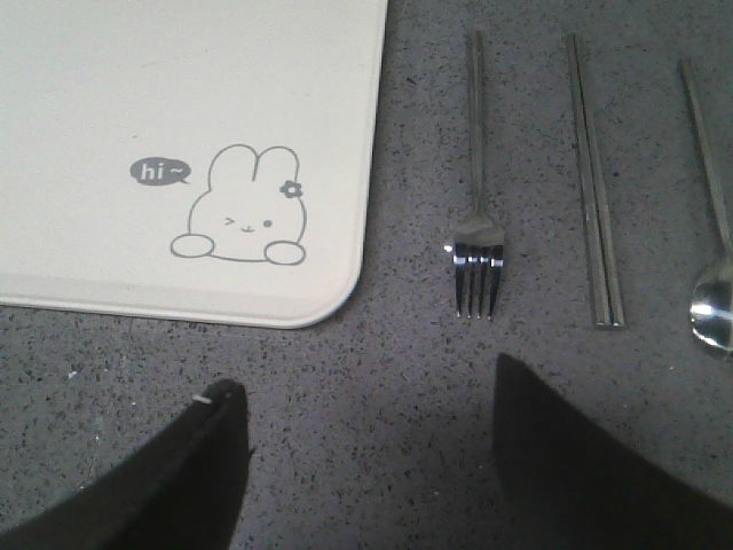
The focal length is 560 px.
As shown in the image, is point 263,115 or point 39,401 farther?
point 263,115

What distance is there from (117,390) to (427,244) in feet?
0.525

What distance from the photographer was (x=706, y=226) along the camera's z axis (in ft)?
0.943

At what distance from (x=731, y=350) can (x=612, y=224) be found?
7.8 centimetres

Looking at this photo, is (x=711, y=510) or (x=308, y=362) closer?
(x=711, y=510)

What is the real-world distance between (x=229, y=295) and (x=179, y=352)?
0.035 m

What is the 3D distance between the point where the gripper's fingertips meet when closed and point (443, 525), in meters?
0.139

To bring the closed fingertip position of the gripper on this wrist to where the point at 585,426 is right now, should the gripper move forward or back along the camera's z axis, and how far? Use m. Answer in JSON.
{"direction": "back", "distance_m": 0.028}

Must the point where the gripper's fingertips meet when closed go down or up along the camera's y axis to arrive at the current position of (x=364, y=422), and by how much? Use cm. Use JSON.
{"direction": "down", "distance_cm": 3.8}

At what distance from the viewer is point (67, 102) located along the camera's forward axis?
322 mm

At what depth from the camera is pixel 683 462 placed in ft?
0.786

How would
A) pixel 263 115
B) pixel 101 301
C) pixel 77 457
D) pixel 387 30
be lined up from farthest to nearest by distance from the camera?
pixel 387 30 → pixel 263 115 → pixel 101 301 → pixel 77 457

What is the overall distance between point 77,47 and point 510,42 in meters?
0.259

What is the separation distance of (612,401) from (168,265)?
0.216m

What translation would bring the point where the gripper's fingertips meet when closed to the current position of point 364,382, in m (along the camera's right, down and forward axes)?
(-0.002, 0.022, 0.138)

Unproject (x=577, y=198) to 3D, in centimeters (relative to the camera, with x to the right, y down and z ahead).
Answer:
(11.2, -3.3, 29.5)

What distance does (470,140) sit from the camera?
0.311 metres

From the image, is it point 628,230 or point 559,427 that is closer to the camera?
point 559,427

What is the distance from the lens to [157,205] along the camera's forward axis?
0.293 metres

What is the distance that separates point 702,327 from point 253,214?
22.3cm

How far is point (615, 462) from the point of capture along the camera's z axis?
79 mm

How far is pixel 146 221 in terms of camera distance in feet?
0.950

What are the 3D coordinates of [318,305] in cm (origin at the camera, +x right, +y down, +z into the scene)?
(-2.1, 2.1, 26.8)

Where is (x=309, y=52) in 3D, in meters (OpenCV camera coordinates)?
(-0.032, -0.125, 0.338)

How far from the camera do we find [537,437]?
92mm

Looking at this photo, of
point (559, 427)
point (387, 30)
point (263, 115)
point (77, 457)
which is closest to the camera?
point (559, 427)

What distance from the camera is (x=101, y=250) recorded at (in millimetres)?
283
